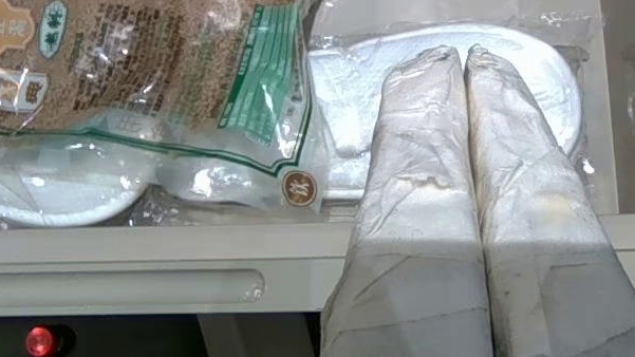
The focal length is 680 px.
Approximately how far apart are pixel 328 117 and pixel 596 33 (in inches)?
6.91

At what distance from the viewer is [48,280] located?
283 mm

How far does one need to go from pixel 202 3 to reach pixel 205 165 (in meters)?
0.101

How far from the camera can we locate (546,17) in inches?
16.12

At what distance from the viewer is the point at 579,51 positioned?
39.8cm

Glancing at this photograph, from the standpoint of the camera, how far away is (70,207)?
41.6cm

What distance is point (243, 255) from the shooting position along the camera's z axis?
271 mm

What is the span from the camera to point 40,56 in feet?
1.391

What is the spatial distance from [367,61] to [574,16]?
0.135 metres

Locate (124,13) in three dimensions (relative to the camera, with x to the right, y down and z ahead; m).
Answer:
(-0.115, -0.100, 0.419)

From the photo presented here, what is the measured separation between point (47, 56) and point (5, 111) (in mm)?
40

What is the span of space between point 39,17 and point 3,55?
0.031 meters

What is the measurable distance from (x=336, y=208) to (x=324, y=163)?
0.027 m

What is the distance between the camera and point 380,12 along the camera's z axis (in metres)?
0.434

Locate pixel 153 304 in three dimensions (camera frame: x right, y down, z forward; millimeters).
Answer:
(-61, 47, 275)

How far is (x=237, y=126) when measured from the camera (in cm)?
39.1

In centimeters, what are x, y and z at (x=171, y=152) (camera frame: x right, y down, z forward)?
(-8.0, -1.6, 39.6)

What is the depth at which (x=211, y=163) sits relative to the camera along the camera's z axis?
1.278ft
